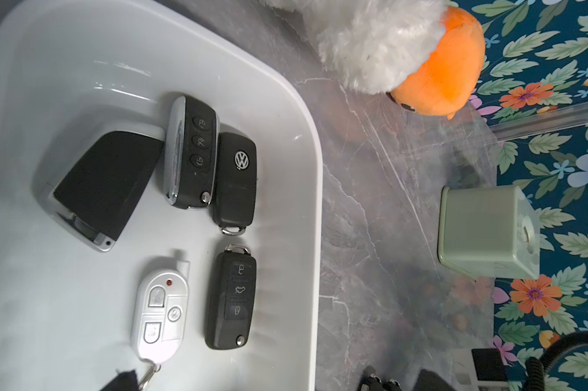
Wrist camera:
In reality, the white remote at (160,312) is 3 centimetres wide.
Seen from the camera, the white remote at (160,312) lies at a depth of 18 centimetres.
